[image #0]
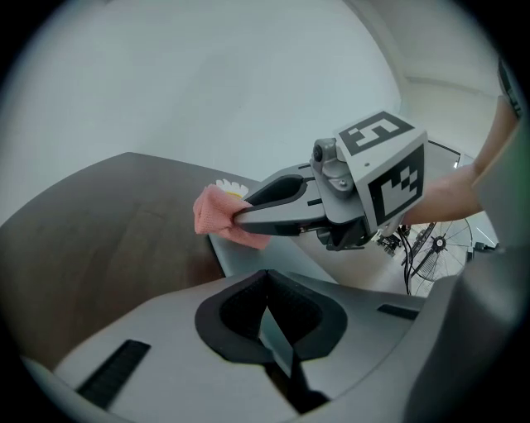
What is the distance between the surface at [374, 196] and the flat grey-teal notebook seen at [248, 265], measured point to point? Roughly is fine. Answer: approximately 16 centimeters
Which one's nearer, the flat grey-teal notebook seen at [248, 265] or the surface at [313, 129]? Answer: the flat grey-teal notebook seen at [248, 265]
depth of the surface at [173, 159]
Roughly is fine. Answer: approximately 48 centimeters
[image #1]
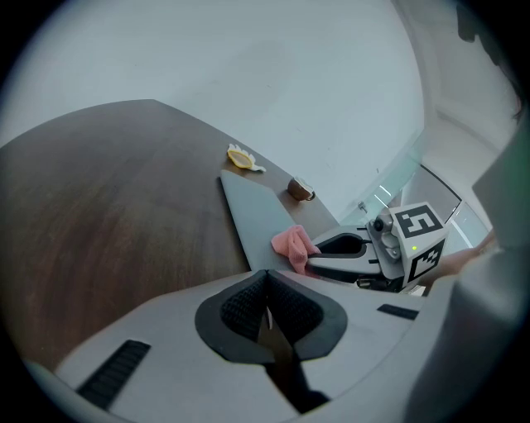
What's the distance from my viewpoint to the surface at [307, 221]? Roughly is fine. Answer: approximately 39 centimeters
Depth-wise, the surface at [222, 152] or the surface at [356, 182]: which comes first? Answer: the surface at [222, 152]
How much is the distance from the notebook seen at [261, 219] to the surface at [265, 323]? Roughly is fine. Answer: approximately 15 centimeters
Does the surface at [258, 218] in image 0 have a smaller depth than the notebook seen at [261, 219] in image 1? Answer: yes
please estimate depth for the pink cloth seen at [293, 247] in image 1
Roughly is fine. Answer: approximately 15 centimeters
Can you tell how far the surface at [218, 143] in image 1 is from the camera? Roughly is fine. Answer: approximately 39 centimeters
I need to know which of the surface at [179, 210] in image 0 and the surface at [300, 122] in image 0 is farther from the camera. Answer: the surface at [300, 122] in image 0
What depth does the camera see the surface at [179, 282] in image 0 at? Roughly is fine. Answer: approximately 11 centimeters
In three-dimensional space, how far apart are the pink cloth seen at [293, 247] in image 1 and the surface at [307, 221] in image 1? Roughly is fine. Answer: approximately 26 centimeters
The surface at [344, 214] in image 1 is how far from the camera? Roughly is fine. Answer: approximately 152 centimeters
